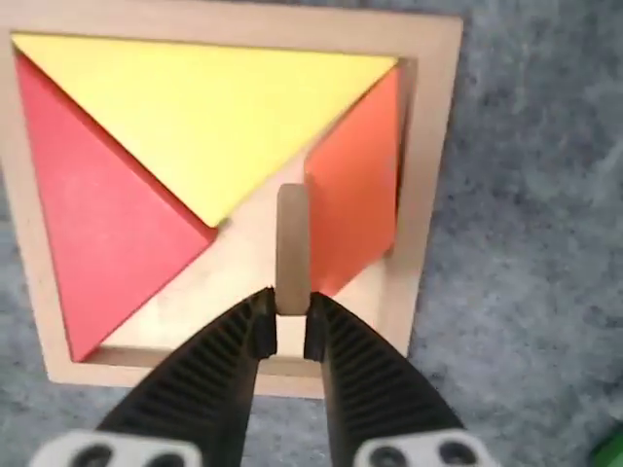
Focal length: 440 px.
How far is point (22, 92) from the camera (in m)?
0.12
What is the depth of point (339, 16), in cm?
11.0
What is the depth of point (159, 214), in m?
0.13
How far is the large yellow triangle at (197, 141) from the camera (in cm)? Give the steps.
Actual size: about 4.5 cm
Opposite edges: (193, 211), (204, 45)
Size in the image = sqrt((204 - 193)^2 + (211 - 45)^2) = 166 px
Distance from the camera = focal length * actual size / size in the image = 440 * 4.5 / 166 = 11.9 cm
